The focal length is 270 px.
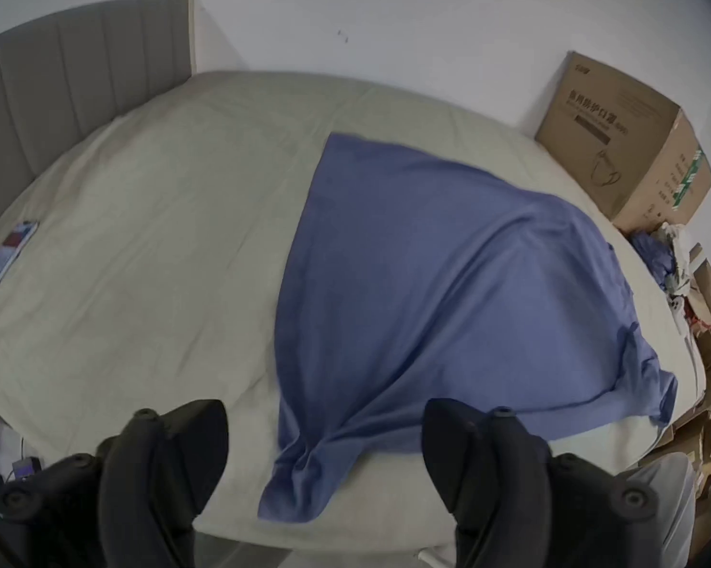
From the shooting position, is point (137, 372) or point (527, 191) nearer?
point (137, 372)

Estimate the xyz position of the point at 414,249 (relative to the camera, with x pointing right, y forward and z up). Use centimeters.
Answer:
(6.4, 28.9, 3.6)

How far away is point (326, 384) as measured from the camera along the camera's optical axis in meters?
0.18

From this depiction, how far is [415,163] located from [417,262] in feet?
0.75

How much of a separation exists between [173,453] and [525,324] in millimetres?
310

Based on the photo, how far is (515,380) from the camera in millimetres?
212

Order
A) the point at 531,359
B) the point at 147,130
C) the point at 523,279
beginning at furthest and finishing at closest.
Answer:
the point at 147,130 → the point at 523,279 → the point at 531,359

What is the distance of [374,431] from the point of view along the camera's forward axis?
166 millimetres

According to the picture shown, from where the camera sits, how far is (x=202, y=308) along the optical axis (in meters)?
0.20

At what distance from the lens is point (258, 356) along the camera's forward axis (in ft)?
0.60

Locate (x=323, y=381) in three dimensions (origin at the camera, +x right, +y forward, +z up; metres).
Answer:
(-0.022, 0.181, -0.068)

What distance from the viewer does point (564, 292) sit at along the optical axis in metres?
0.31

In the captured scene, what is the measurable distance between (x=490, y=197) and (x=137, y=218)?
51.0 centimetres

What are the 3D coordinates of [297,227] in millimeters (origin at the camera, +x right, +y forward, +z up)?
(-60, 275, 59)

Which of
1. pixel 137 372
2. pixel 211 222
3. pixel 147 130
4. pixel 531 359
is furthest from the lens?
pixel 147 130

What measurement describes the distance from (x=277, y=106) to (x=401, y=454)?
2.130 feet

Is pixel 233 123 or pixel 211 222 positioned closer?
pixel 211 222

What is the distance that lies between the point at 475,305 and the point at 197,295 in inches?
10.19

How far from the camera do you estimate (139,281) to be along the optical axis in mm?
195

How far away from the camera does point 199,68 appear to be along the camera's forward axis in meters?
0.74

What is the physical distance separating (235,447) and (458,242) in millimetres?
307

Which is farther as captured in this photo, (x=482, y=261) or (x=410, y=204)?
(x=410, y=204)

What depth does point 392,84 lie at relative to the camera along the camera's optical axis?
0.88m
